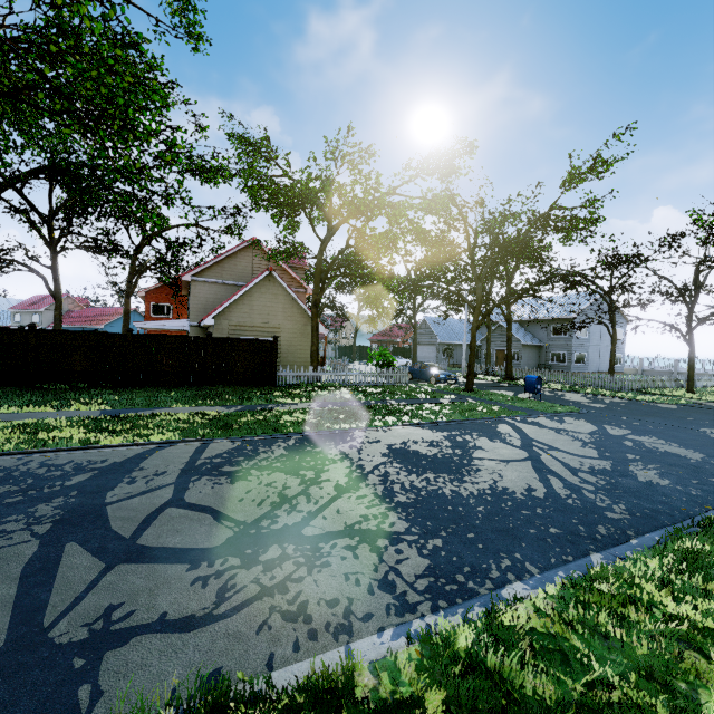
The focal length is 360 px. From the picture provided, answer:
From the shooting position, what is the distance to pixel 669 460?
850 cm

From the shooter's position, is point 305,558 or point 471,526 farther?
point 471,526

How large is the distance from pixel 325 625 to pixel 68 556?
2.96 meters

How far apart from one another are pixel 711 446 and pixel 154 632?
44.4 ft

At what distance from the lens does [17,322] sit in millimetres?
62594

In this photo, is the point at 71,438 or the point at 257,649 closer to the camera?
the point at 257,649

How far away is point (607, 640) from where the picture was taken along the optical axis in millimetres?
2986

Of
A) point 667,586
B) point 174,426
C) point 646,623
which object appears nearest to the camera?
point 646,623

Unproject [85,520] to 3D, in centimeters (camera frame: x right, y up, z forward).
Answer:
(-352, -212, 462)

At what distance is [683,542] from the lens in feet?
15.1

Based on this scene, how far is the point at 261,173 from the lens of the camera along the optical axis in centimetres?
1528

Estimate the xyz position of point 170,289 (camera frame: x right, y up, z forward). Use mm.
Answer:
(-19580, 7072, 37406)

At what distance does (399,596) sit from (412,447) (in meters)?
5.28

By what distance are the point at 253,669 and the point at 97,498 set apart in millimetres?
4055

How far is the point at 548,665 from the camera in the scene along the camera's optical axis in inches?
105

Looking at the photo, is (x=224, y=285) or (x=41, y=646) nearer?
(x=41, y=646)

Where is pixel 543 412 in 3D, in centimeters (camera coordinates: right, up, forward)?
(771, -228, 1473)

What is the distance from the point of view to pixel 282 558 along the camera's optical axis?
157 inches

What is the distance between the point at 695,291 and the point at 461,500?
91.0ft

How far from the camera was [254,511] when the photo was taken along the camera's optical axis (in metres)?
5.06

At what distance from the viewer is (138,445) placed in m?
8.05

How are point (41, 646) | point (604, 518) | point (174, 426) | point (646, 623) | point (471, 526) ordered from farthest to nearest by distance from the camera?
point (174, 426)
point (604, 518)
point (471, 526)
point (646, 623)
point (41, 646)

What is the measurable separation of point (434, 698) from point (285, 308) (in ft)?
67.4
